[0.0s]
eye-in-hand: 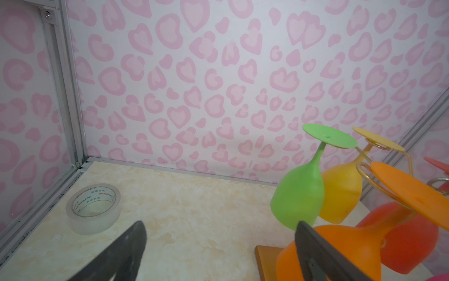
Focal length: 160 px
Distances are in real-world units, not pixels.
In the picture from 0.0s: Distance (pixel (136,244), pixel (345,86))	0.681 m
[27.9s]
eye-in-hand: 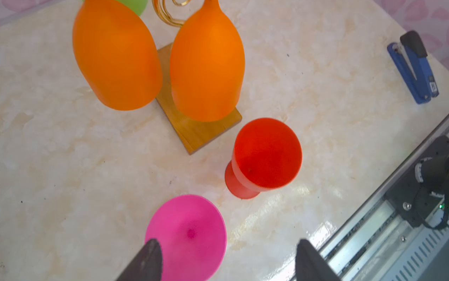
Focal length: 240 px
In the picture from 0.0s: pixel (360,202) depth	0.723 m
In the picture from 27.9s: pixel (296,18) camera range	0.563 m
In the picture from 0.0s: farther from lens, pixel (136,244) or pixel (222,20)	pixel (222,20)
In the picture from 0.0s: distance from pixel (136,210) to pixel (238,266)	0.285 m
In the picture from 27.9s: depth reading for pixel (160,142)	0.448 m
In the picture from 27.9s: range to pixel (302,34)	0.550 m
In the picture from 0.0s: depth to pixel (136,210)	0.413 m
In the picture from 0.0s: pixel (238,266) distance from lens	0.371 m
